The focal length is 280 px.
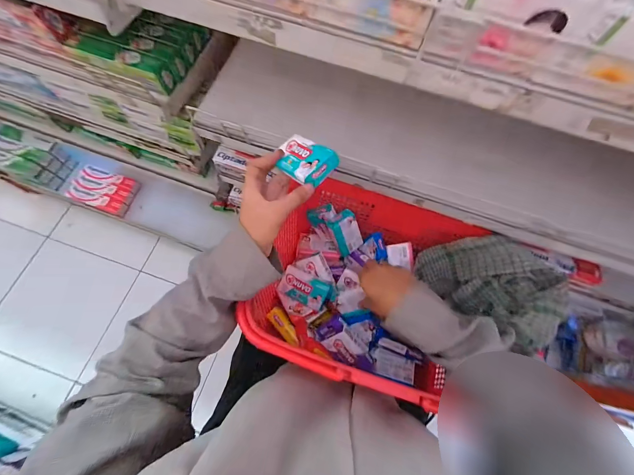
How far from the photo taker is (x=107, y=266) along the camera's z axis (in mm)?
1263

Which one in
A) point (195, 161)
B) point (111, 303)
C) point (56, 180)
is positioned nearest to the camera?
point (195, 161)

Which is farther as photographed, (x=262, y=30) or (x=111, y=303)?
(x=111, y=303)

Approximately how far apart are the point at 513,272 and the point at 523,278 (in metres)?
0.02

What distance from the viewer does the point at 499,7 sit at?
0.19m

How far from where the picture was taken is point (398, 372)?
482mm

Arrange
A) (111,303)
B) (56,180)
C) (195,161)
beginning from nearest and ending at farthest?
(195,161), (56,180), (111,303)

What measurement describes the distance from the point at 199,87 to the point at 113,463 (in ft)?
1.80

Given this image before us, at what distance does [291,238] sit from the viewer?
22.51 inches

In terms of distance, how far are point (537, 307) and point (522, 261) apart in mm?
80

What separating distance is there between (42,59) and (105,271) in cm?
104.5

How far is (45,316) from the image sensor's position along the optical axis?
1.12 m

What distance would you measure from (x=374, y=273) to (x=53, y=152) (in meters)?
1.18

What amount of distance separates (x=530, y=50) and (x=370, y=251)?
14.25 inches

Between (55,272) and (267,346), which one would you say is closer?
(267,346)

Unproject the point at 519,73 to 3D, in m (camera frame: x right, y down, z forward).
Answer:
(0.168, -0.135, 0.229)

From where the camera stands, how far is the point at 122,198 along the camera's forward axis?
0.99 meters

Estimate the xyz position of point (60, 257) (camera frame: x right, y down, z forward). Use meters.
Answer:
(-1.031, 0.083, 1.120)

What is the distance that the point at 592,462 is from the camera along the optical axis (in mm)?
220

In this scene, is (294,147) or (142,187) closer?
(294,147)

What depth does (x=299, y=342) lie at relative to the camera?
0.46 meters

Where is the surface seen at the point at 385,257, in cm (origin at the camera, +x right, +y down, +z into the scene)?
(12.8, 3.8, 51.7)

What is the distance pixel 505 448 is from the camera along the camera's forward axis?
26.3 cm
